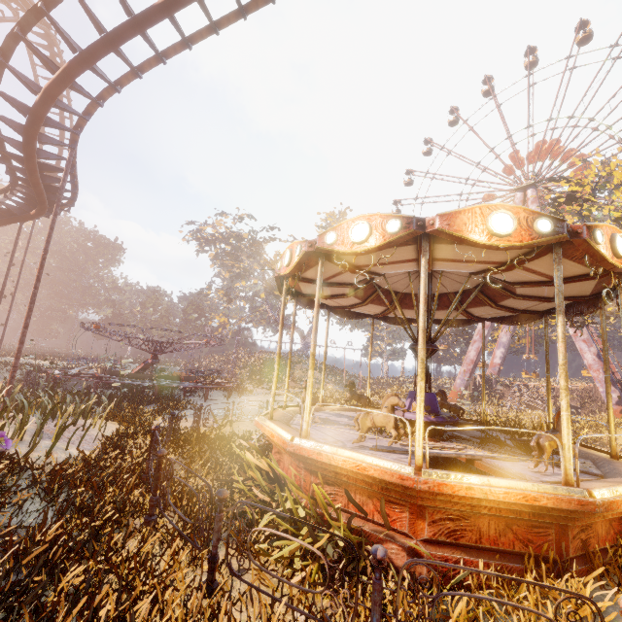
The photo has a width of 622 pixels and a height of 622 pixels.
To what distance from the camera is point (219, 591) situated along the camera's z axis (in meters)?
3.97

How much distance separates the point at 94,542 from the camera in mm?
4238

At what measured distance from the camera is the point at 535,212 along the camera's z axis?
14.6 ft

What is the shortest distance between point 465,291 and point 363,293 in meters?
2.84

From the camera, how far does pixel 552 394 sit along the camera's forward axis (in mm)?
32562

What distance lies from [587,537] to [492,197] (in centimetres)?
4977

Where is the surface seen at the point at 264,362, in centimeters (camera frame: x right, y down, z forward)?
(-748, 826, 5038)

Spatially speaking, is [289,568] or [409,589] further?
[289,568]

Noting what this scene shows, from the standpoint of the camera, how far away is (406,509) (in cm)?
431

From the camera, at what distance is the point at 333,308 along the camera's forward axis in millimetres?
10836

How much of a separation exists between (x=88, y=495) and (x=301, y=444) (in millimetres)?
4201

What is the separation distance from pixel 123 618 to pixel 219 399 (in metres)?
18.7

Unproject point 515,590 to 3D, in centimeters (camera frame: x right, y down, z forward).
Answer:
(258, 352, 392)

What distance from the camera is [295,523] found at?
539 centimetres

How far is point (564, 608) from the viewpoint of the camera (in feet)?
11.0

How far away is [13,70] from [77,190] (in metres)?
6.19

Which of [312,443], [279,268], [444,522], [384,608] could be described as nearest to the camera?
[384,608]

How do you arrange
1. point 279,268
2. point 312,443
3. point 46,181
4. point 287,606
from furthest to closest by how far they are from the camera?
point 46,181
point 279,268
point 312,443
point 287,606

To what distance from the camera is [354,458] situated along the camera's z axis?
177 inches

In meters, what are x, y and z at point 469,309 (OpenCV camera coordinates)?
(4.78, -0.04, 9.36)

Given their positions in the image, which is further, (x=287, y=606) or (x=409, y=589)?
(x=409, y=589)

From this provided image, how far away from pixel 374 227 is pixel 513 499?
410cm

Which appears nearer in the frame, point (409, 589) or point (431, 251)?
point (409, 589)
